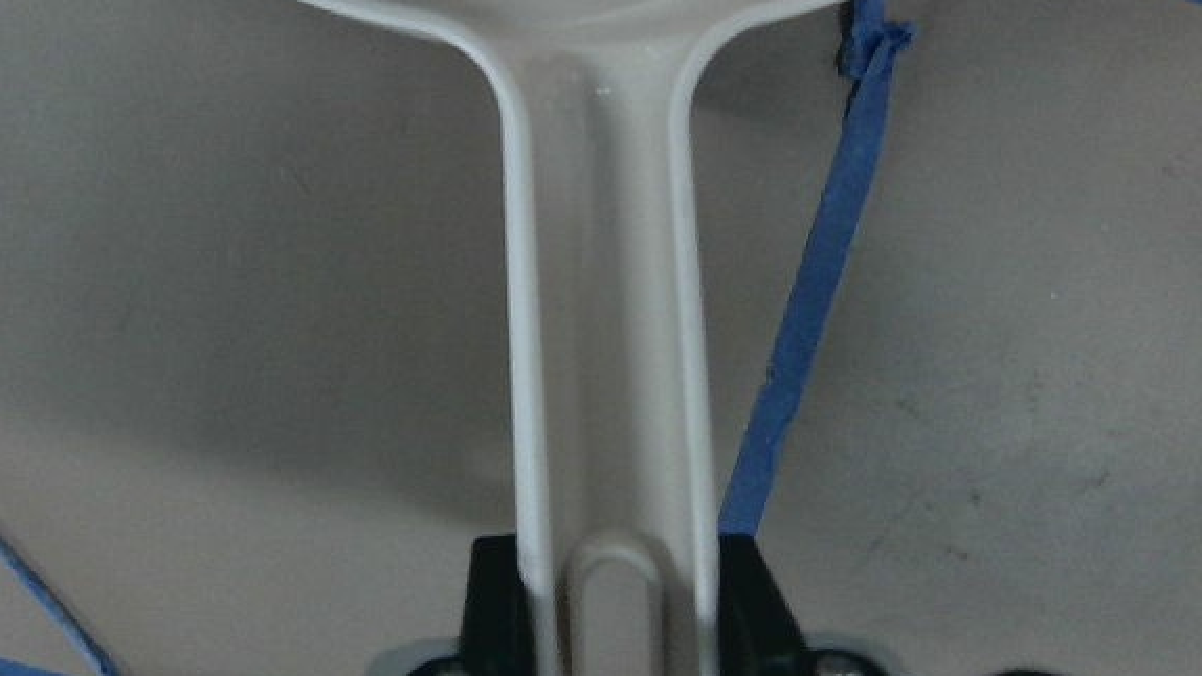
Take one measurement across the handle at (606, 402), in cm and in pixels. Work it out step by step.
Actual span ≈ 2.9 cm
Endpoints: (514, 407), (706, 397)
Span in pixels = √((706 - 514)² + (407 - 397)²) = 192 px
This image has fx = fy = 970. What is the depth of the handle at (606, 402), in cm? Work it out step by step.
Distance from the camera = focal length · actual span / span in pixels = 970 · 2.9 / 192 = 14.7 cm
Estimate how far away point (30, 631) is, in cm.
23.2
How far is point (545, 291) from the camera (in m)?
0.157
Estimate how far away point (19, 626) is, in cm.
23.2
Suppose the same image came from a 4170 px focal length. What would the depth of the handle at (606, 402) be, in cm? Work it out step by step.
Distance from the camera = focal length · actual span / span in pixels = 4170 · 2.9 / 192 = 63.0 cm
